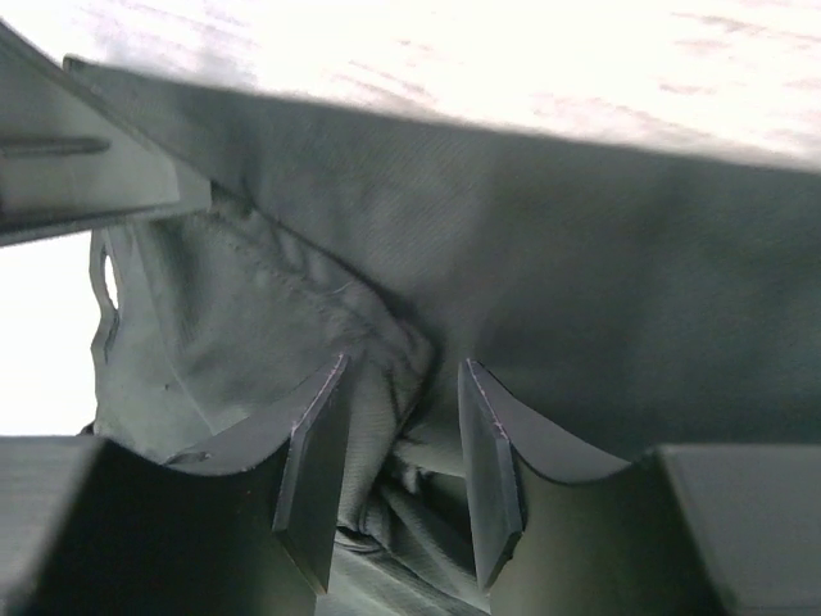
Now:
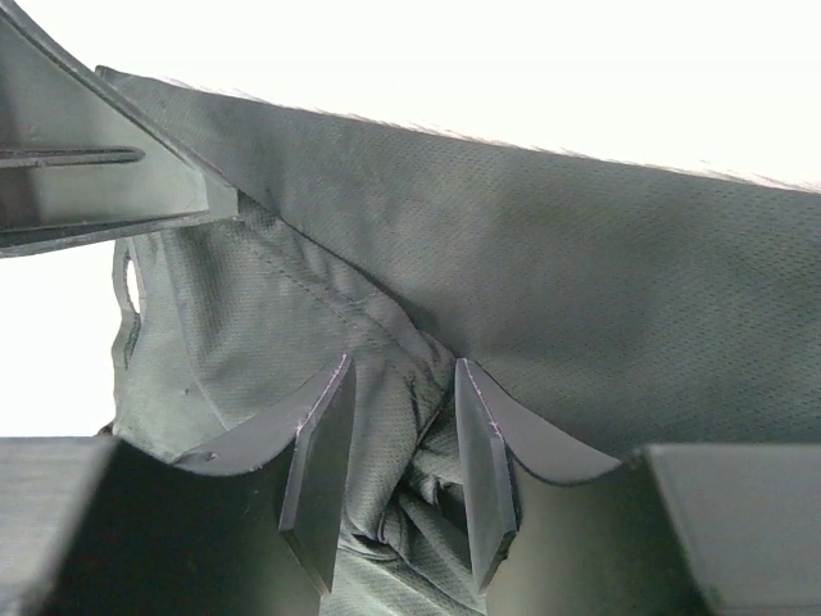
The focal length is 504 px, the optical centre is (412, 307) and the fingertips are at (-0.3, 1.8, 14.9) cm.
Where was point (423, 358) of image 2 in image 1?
[400, 347]
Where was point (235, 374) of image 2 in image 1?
[213, 367]
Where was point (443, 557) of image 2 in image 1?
[425, 547]
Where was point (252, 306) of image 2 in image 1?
[229, 298]
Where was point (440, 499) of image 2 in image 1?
[422, 489]
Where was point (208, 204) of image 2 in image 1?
[180, 195]
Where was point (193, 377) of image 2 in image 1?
[172, 373]
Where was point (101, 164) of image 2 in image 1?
[66, 156]
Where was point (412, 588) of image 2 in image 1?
[395, 578]
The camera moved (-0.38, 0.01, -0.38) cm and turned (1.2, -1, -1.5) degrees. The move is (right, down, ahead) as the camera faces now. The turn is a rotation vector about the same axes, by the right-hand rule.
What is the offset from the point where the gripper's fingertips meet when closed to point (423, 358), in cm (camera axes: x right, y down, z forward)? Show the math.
In image 1: (400, 347)
Lens distortion: small, but the point shifts too little to triangulate reliably
Depth by eye ≈ 16.1 cm
Right of the camera = (x − centre x) × depth ÷ focal length = (423 − 412) × 16.1 ÷ 504 = 0.4 cm
Down from the camera = (y − centre y) × depth ÷ focal length = (358 − 307) × 16.1 ÷ 504 = 1.6 cm
From the fingertips = (right, down, depth) − fingertips = (0.4, 1.6, 16.1) − (-0.3, 1.8, 14.9) = (0.7, -0.2, 1.2) cm
Is that point where the fingertips would close? maybe
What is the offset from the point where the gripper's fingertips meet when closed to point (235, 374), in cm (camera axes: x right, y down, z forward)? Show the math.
In image 1: (213, 367)
Lens distortion: small
Corrected for the turn = (213, 367) rotated by (-1.2, 1, 1.5) degrees = (221, 372)
Shift in x = 221 − 235 = -14 px
Pixels from centre = 221 − 412 = -191 px
Depth = (focal length × move right − pixels from centre × move ahead) ÷ shift = (504 × (-0.38) − (-191) × (-0.38)) ÷ (-14) = (-191.52 − 72.58) ÷ (-14) = -264.1 ÷ (-14) = 18.9 cm
Right of the camera = (x − centre x) × depth ÷ focal length = (235 − 412) × 18.9 ÷ 504 = -6.6 cm
Down from the camera = (y − centre y) × depth ÷ focal length = (374 − 307) × 18.9 ÷ 504 = 2.5 cm
From the fingertips = (right, down, depth) − fingertips = (-6.6, 2.5, 18.9) − (-0.3, 1.8, 14.9) = (-6.3, 0.7, 4.0) cm
Is that point where the fingertips would close? no
